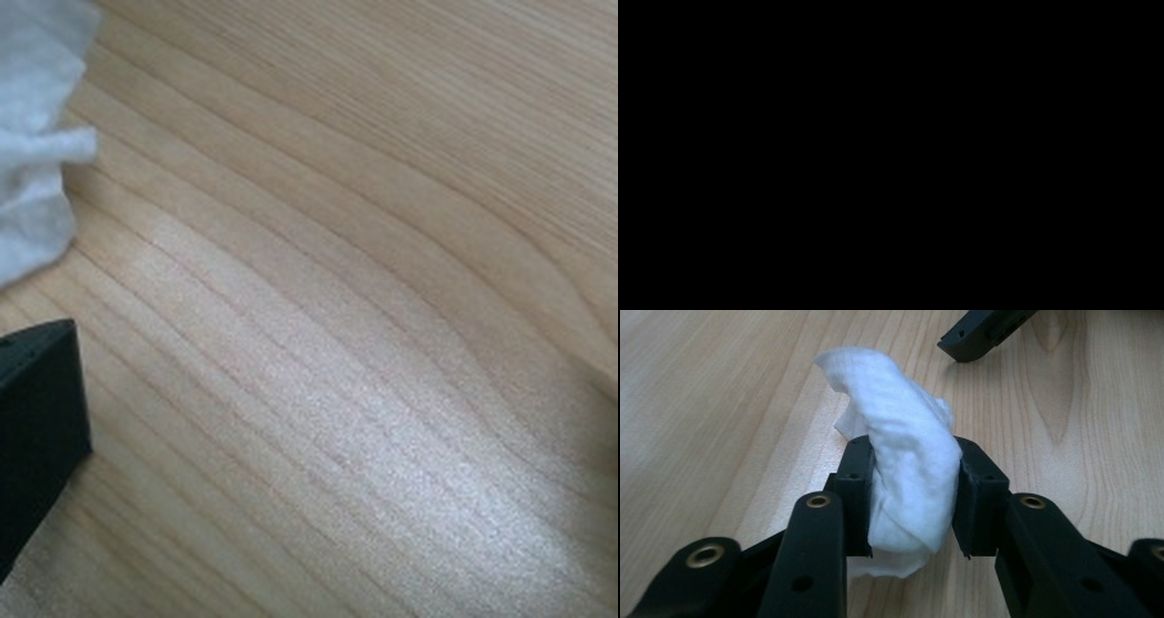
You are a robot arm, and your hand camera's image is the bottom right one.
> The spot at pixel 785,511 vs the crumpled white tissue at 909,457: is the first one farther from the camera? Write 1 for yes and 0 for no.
1
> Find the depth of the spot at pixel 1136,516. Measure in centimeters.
11.5
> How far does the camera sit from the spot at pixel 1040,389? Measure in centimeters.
13.9
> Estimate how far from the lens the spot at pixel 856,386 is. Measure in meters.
0.085
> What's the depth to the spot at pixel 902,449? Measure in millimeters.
82
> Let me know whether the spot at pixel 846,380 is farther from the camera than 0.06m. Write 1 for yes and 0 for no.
1
